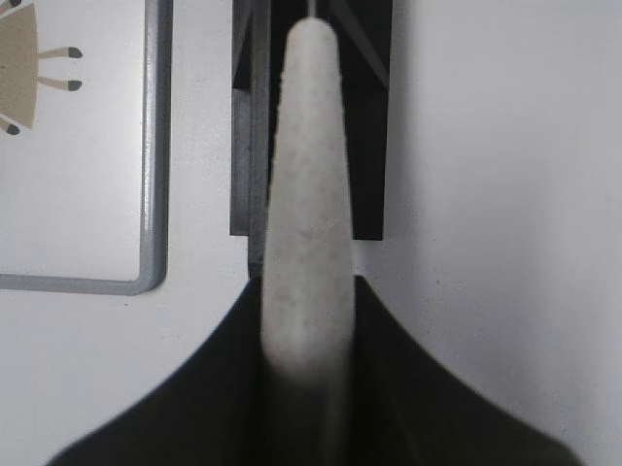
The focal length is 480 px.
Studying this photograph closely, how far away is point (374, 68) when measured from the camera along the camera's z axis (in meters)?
0.199

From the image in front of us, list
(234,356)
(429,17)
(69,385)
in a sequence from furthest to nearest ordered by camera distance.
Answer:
(69,385) → (429,17) → (234,356)

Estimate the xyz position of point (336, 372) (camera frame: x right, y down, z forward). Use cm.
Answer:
(0.4, 2.9, 8.8)

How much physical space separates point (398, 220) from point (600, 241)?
10.2cm

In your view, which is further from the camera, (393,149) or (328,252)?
(393,149)

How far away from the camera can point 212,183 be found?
24.7 centimetres

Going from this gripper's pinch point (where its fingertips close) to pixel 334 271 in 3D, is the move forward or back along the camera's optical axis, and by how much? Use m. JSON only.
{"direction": "back", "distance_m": 0.028}

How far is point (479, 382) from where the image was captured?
25.3cm

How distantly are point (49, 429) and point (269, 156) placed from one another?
235 mm

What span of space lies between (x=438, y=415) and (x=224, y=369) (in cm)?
3.4

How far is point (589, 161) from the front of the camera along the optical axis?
24.2 centimetres

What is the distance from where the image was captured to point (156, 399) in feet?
0.230

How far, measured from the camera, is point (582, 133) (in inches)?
9.46

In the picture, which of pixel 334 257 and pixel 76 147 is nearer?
pixel 334 257

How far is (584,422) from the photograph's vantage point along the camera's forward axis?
0.831ft

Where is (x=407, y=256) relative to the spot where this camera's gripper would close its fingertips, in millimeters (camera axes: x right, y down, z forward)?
(51, -4, 127)

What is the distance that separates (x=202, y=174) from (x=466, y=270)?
5.73 inches

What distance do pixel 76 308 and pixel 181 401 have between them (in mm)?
214

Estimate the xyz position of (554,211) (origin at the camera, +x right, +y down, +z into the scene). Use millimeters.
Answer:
(123, -2, 244)

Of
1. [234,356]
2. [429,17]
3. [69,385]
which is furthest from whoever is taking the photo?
[69,385]

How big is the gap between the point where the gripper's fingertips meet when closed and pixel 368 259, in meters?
0.131

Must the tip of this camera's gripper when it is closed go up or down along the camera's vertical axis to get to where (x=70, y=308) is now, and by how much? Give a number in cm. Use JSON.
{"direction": "down", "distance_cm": 2.4}

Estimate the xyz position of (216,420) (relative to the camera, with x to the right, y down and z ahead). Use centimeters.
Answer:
(-1.3, 2.7, 6.4)

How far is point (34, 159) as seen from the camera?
24.2 centimetres

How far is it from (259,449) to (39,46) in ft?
0.755

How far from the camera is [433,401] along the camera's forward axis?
0.069m
